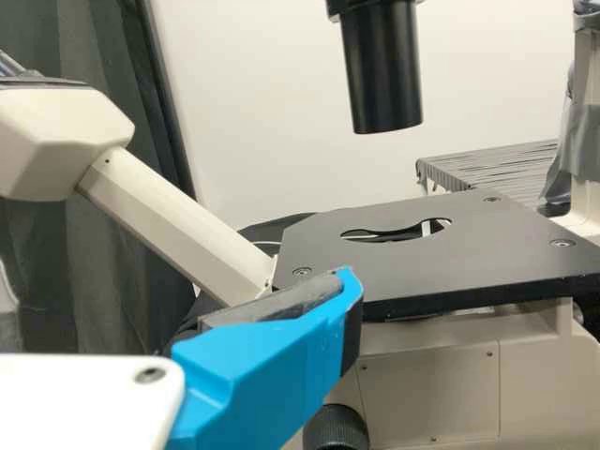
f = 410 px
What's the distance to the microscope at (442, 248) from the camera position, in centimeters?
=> 26.9 centimeters.
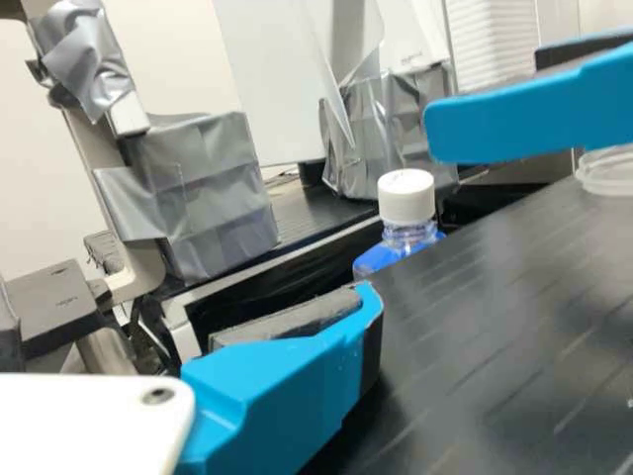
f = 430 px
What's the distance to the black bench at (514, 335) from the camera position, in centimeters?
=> 16.7 centimeters.
